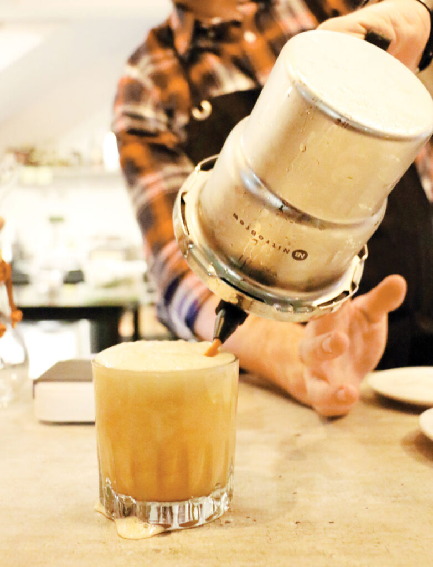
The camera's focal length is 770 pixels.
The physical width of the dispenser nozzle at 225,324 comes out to 0.013 m.
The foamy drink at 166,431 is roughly 0.077 m across.
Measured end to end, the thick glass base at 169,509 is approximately 0.070 m.
